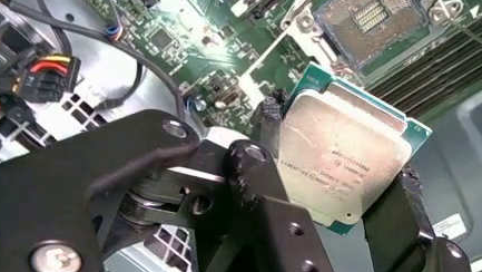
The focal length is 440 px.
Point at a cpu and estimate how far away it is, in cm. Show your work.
Position in the image: (344, 164)
Opposite edges: (281, 120), (389, 184)
Span in pixels = sqrt((389 - 281)^2 + (184 - 120)^2) = 126 px
True span: about 4.3 cm
Distance = focal length * true span / span in pixels = 440 * 4.3 / 126 = 15.0 cm
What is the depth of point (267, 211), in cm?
8.9
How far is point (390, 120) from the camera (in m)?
0.145
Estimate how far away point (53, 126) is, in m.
0.294
